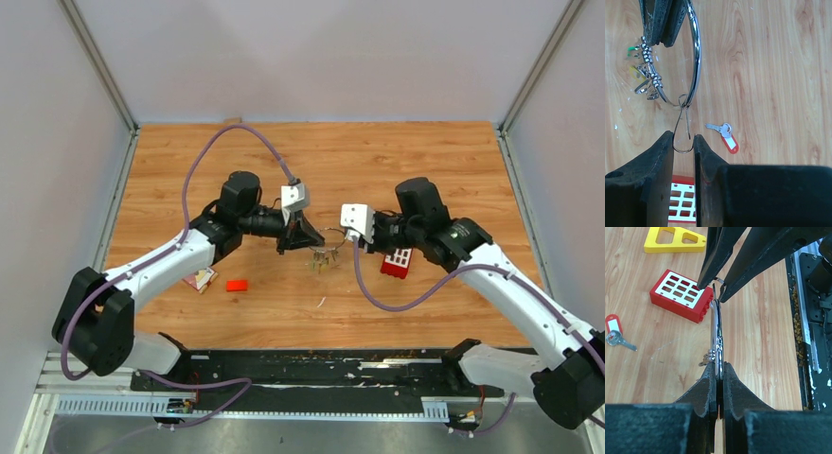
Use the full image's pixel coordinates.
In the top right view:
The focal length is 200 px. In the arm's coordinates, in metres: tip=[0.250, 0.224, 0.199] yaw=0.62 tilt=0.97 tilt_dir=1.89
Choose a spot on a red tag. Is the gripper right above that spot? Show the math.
Red tag: at (731, 143)
Going straight down, the gripper lands at: (642, 127)
Error right in the image ≈ 0.160 m
Error up in the image ≈ -0.033 m
Image right, in the arm's axes = (cos(yaw), sin(yaw)) = (cos(0.62), sin(0.62)) = (0.814, 0.581)
Image up, in the arm's axes = (-sin(yaw), cos(yaw)) = (-0.581, 0.814)
Move = error right * image right + error up * image up = 0.160 * (0.814, 0.581) + (-0.033) * (-0.581, 0.814) = (0.149, 0.066) m
New position = tip + move = (0.250, 0.224) + (0.149, 0.066) = (0.399, 0.290) m
Distance to move = sqrt(0.149^2 + 0.066^2) = 0.163 m
Lined up (within 0.02 m)? 0.163 >= 0.02, so no
